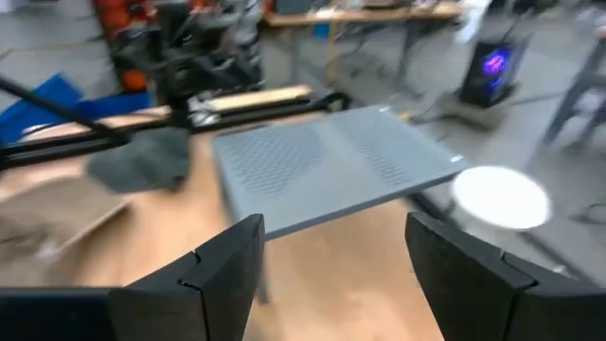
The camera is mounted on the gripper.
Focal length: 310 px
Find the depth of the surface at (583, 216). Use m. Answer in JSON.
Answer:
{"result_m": 1.672}
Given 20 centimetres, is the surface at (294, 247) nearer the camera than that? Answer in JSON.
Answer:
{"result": false}
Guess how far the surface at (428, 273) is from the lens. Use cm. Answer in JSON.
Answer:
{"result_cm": 9.0}
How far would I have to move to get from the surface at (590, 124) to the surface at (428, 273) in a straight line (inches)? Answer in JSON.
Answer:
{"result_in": 129.9}
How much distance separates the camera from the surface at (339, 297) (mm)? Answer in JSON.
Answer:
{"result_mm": 404}
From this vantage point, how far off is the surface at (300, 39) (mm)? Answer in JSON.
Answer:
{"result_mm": 2599}
